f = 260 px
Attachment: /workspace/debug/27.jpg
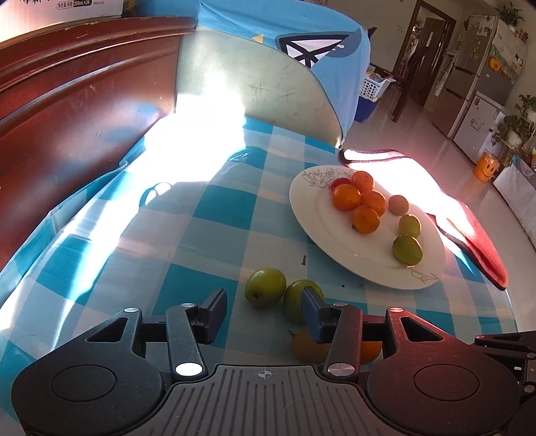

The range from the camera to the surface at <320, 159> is 39 cm.
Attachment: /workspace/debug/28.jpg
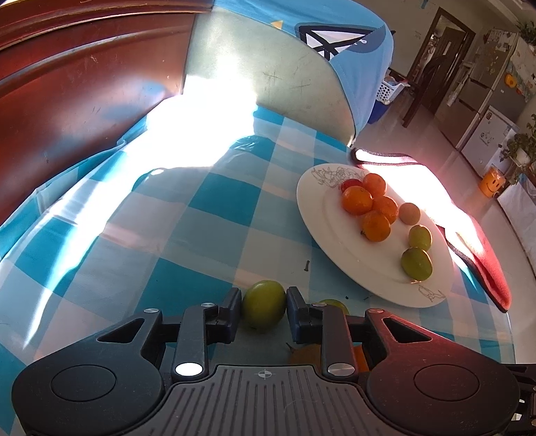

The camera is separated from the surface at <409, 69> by 350 cm.
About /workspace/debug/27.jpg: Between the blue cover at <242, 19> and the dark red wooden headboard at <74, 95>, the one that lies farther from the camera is the blue cover.
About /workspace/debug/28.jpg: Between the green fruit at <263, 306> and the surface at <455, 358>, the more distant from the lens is the green fruit at <263, 306>.
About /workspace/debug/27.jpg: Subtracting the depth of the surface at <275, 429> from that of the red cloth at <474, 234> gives 25 cm.
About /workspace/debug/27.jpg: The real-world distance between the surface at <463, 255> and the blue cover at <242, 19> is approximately 49 cm.
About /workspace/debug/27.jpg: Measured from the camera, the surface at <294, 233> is 25 cm away.
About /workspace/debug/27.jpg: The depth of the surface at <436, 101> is 274 cm.
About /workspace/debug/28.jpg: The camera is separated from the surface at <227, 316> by 10 cm.
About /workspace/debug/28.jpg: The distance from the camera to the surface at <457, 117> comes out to 242 cm.
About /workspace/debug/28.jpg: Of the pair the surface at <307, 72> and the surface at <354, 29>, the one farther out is the surface at <307, 72>.
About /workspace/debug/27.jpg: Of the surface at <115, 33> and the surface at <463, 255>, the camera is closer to the surface at <115, 33>.
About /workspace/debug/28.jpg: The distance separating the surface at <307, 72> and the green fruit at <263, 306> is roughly 36 cm.
